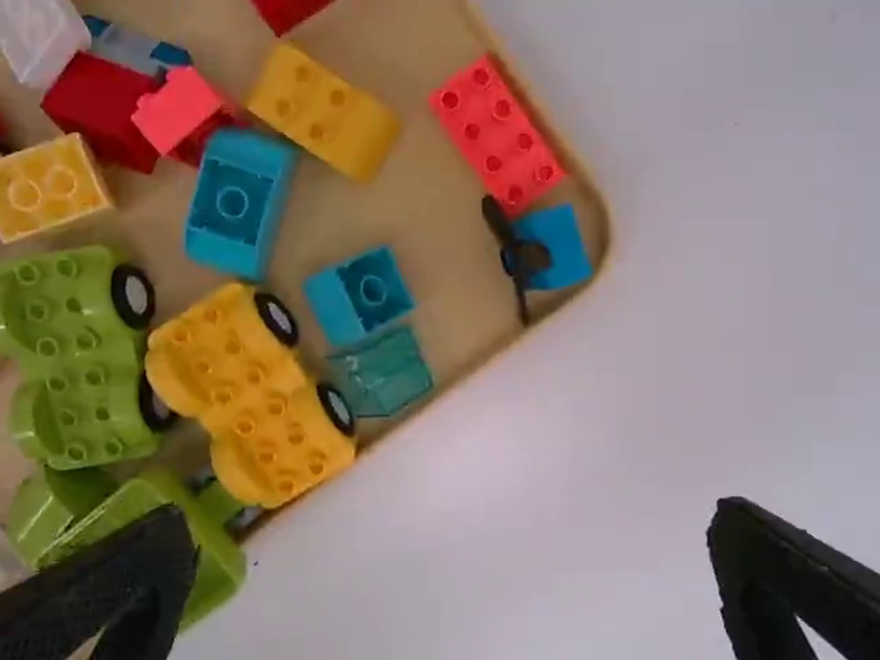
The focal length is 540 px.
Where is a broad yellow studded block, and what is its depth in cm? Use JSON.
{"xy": [334, 120], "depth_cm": 22.4}
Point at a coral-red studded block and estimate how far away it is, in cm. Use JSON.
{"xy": [477, 109], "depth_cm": 23.4}
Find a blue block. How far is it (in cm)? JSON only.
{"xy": [242, 191], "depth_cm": 22.6}
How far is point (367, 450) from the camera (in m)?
0.261
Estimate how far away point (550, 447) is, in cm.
26.9
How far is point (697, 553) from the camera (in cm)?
27.9
